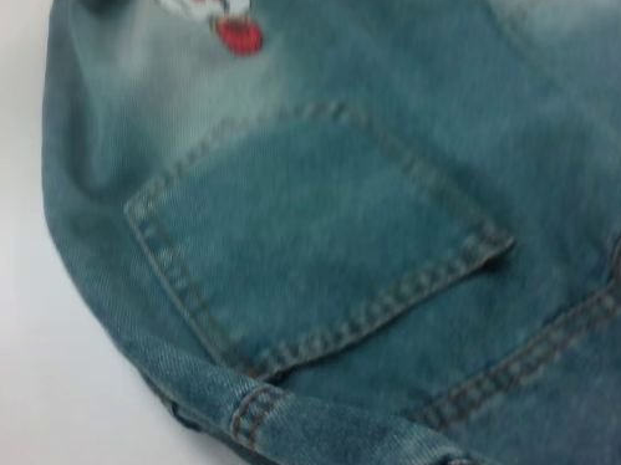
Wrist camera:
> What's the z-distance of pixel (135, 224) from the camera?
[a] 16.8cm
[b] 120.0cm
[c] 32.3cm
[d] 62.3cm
c
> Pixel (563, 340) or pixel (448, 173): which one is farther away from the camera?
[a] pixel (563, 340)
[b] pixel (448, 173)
b
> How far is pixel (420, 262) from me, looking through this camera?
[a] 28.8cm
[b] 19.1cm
a
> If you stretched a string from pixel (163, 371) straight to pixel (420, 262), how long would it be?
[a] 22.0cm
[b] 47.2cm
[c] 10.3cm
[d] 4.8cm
c
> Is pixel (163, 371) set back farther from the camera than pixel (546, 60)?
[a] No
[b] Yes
a
